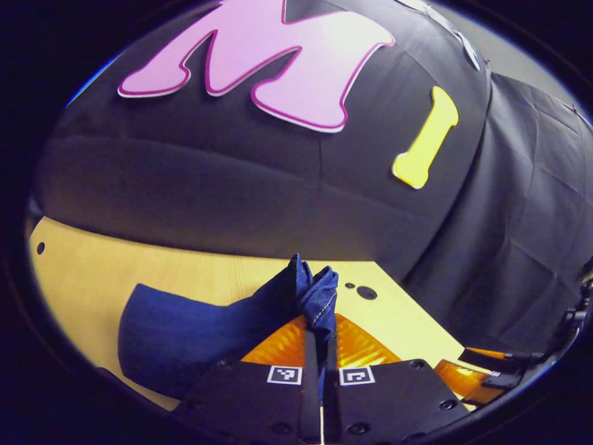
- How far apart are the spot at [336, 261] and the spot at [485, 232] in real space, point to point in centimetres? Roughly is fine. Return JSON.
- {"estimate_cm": 53}
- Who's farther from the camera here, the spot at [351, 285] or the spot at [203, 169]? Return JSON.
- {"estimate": "spot at [351, 285]"}
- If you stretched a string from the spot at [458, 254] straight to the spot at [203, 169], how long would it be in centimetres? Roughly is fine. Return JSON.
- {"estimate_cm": 76}
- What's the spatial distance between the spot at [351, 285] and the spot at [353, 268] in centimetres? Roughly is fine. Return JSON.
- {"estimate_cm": 7}
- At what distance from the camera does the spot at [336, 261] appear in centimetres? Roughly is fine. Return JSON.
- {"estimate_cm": 45}
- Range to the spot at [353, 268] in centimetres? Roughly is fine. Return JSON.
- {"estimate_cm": 45}
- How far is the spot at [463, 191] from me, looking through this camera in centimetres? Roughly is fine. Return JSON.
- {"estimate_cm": 45}
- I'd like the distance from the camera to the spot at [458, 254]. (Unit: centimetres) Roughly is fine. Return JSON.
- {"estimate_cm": 50}
